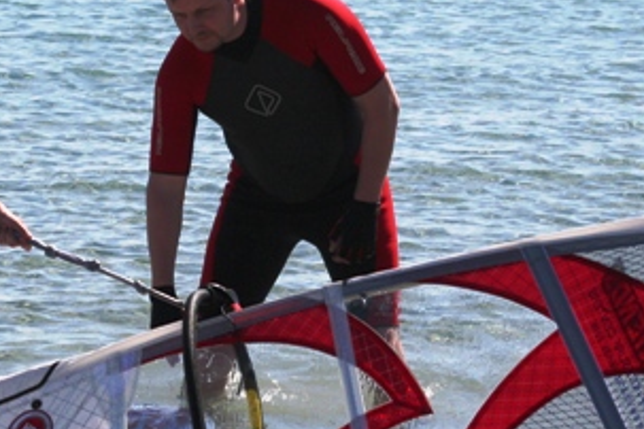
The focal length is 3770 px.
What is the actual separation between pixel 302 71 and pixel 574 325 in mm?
1505

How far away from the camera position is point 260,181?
11925 millimetres

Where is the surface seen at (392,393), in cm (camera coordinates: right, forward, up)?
(20, 1082, -52)

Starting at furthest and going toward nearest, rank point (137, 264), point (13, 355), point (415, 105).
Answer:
point (415, 105), point (137, 264), point (13, 355)

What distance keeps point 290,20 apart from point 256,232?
38.7 inches

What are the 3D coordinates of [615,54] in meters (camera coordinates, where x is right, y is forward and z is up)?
(2.20, 28.32, 1.20)

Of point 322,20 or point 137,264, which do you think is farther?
point 137,264

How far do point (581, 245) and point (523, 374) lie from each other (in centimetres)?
57

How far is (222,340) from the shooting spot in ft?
36.1

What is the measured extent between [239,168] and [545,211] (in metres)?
7.23

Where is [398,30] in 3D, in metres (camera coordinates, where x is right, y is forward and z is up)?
(0.61, 29.91, 1.46)

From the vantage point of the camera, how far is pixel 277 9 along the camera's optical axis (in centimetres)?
1137

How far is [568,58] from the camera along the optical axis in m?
27.9

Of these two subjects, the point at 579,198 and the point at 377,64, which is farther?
the point at 579,198

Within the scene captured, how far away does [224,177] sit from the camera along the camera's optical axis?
68.0ft

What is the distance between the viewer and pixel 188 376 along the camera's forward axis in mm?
10417

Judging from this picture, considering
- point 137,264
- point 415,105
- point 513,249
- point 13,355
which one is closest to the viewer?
point 513,249

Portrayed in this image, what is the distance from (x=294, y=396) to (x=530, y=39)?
18.3 metres

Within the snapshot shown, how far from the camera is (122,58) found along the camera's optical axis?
2714 cm

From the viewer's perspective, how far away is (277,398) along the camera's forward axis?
1145 centimetres

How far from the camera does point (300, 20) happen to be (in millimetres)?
11320

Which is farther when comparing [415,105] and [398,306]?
[415,105]

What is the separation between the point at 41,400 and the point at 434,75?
15.0 m
